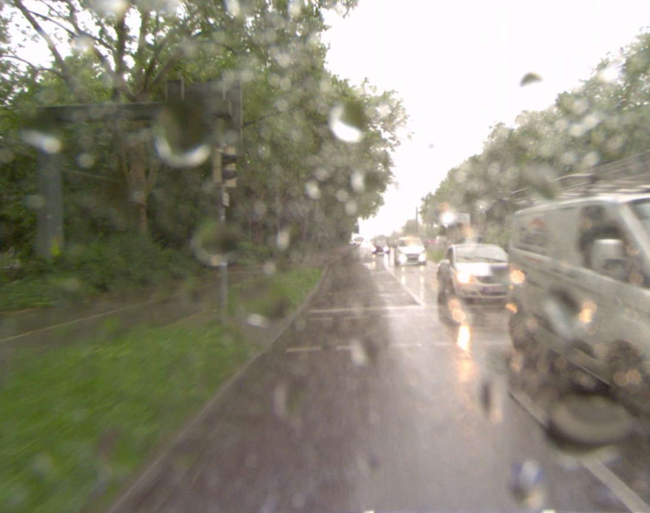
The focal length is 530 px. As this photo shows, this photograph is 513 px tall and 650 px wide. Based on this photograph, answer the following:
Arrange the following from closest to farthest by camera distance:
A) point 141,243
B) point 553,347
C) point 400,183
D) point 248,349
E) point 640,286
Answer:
point 640,286, point 553,347, point 248,349, point 141,243, point 400,183

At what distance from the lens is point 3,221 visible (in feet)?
102

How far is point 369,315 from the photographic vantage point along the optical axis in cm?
1160

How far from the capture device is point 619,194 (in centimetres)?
496

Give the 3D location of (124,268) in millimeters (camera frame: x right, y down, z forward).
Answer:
(-5521, 323, 15519)

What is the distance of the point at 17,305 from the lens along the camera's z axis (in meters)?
12.0

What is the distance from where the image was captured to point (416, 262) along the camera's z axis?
101 feet

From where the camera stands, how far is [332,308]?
1333 cm

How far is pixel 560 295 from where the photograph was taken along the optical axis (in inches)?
202

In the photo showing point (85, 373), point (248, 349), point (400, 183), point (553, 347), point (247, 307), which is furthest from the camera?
point (400, 183)

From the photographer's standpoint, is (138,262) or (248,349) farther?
(138,262)

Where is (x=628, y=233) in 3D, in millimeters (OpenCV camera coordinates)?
(2505, -189, 4164)

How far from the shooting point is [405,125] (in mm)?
38315

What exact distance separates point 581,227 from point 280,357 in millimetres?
4697

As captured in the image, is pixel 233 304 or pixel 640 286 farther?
pixel 233 304

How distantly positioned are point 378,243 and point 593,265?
192 ft

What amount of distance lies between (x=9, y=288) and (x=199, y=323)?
5028 millimetres

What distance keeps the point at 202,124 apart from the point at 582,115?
4486cm

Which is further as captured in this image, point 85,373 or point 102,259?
point 102,259

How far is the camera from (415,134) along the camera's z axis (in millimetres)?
40260

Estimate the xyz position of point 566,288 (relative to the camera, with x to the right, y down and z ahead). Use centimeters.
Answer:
(229, 30, 485)

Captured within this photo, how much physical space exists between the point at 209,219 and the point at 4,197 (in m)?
14.5

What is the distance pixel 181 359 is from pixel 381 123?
1368 inches
